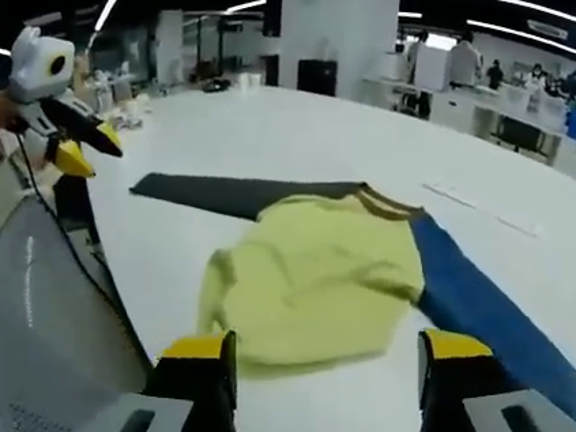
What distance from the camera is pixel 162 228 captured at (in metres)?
0.442

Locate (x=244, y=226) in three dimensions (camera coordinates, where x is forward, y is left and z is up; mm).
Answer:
(446, 68, -17)

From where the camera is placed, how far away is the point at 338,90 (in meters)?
2.759

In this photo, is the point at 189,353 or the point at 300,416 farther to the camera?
the point at 300,416

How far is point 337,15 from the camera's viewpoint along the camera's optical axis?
2.425 meters

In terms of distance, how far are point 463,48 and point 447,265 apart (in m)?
4.400

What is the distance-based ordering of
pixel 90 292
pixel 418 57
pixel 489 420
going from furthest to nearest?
1. pixel 418 57
2. pixel 90 292
3. pixel 489 420

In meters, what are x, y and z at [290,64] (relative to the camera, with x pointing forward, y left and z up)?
(3.109, 0.014, 1.793)

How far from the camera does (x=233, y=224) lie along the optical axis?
1.481 ft

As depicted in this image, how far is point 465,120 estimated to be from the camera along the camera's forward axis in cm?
196.2

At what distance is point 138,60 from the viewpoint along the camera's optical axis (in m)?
4.618

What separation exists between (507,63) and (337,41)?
434.8 cm

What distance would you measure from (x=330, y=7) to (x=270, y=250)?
306.8 cm

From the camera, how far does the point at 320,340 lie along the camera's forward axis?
0.266 m

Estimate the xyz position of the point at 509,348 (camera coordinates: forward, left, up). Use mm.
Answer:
(223, -238, -151)

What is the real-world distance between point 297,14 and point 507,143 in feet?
9.158

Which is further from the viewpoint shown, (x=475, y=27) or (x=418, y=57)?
(x=475, y=27)

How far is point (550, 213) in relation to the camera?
46.1cm

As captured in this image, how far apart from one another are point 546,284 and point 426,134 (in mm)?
718

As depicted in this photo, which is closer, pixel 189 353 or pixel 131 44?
pixel 189 353

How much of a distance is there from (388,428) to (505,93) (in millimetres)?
2452

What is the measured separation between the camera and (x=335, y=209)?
0.475m

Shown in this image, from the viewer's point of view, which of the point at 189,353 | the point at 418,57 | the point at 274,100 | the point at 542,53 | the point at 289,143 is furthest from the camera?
the point at 542,53
